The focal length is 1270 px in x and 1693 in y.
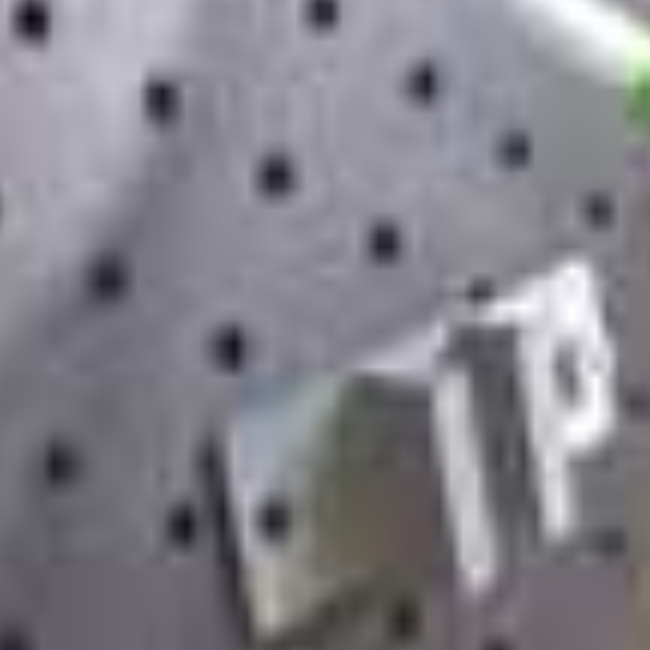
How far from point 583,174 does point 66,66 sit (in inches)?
4.57

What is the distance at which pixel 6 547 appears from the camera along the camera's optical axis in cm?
20.6

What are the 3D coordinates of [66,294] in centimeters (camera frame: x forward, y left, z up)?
(20.9, 4.3, 0.3)

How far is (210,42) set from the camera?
0.723ft

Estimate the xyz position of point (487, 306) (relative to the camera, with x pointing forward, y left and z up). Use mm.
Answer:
(254, -33, 3)

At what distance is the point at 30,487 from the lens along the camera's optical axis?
20.8 cm

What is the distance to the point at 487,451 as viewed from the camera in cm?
24.1

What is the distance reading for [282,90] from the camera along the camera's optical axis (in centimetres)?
22.8

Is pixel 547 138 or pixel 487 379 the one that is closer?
pixel 487 379

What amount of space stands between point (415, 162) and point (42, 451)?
8.4 centimetres

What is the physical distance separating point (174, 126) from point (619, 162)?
0.349 ft

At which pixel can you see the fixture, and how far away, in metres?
[439, 439], 0.215 metres

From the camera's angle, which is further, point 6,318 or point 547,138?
point 547,138

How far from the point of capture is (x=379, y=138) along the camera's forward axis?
0.24 metres

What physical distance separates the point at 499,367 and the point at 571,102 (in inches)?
2.24

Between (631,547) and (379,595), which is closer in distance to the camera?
(379,595)

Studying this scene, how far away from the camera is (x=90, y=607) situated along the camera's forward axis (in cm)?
21.4

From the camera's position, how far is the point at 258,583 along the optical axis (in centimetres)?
22.6
